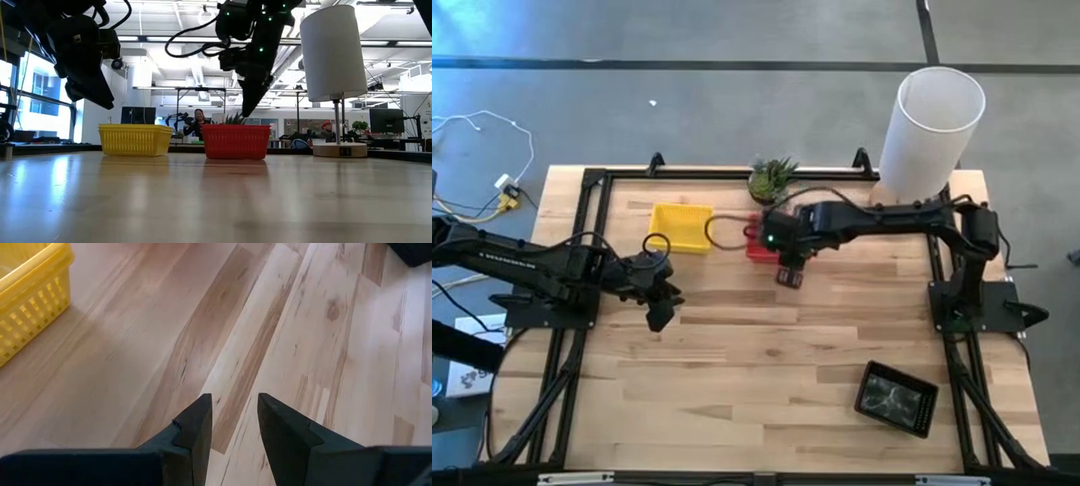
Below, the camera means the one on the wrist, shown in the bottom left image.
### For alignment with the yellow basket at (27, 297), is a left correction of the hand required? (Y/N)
Y

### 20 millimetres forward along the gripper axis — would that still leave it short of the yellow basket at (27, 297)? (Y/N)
Y

